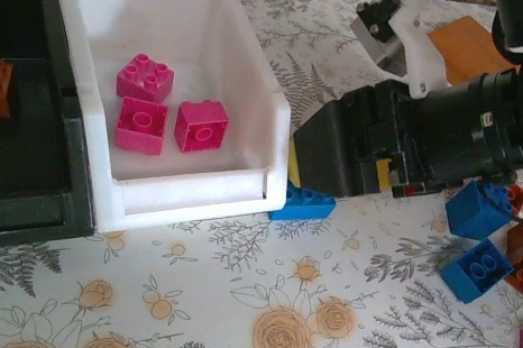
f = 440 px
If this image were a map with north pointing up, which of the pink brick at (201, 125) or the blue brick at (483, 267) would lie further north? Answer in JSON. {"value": "the pink brick"}
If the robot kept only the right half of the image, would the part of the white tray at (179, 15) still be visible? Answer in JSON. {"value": "no"}
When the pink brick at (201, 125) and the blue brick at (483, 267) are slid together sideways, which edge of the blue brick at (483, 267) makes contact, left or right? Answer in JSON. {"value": "left"}
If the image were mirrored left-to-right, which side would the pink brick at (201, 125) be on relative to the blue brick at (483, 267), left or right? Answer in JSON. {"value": "right"}
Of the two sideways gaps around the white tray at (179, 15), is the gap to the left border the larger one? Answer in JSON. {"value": "no"}
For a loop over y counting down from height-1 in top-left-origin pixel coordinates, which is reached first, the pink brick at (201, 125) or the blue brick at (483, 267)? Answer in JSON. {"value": "the blue brick"}
